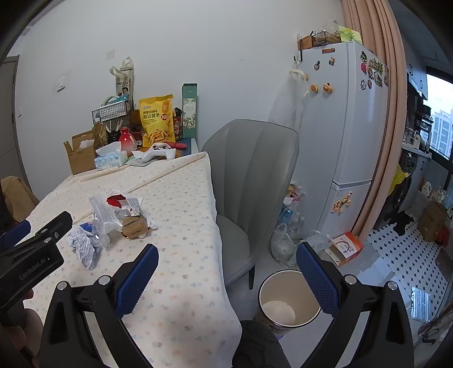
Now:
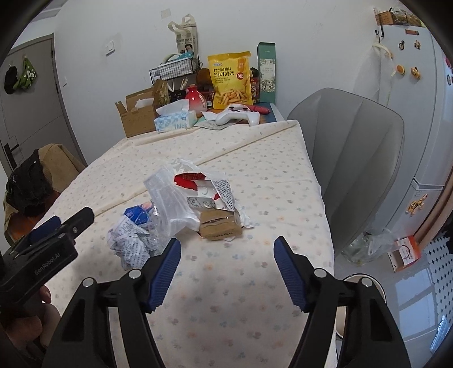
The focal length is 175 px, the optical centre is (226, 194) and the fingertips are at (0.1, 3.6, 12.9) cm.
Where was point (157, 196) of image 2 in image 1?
[96, 208]
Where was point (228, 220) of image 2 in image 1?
[137, 221]
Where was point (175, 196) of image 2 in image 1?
[107, 210]
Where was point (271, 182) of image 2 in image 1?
[174, 201]
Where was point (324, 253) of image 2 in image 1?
[206, 240]
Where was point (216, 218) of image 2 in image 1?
[130, 222]
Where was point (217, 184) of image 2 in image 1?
[129, 200]
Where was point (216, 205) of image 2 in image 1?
[131, 214]
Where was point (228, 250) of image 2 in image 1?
[142, 244]
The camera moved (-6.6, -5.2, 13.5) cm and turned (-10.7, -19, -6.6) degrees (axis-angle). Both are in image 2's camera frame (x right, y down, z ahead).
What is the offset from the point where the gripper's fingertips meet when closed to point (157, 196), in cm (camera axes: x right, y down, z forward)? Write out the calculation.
Match in image 1: (96, 208)
Lens distortion: significant, but it mostly cancels in the depth
Without the rotation = (96, 208) rotated by (10.7, 19, 6.6) degrees = (171, 166)
Shift in y = 166 - 196 = -30 px
Pixels from centre = 166 - 194 = -28 px
Depth = (focal length * move down - pixels from centre * move ahead) / shift = (175 * (-5.2) - (-28) * 13.5) / (-30) = (-910 - (-378)) / (-30) = -532 / (-30) = 17.7 cm
Right of the camera ≈ -7.4 cm
Down from the camera ≈ 0.3 cm
Offset = (right, down, depth) - fingertips = (-7.4, 0.3, 17.7) - (0.1, 3.6, 12.9) = (-7.5, -3.3, 4.8) cm
Between the fingers? no
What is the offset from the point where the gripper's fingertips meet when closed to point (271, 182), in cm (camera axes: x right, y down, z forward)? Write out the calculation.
Match in image 1: (174, 201)
Lens distortion: too large to triangulate
Depth ≈ 31.9 cm
Right of the camera ≈ 8.5 cm
Down from the camera ≈ -2.2 cm
Offset = (right, down, depth) - fingertips = (8.5, -2.2, 31.9) - (0.1, 3.6, 12.9) = (8.4, -5.8, 19.0) cm
Between the fingers? no
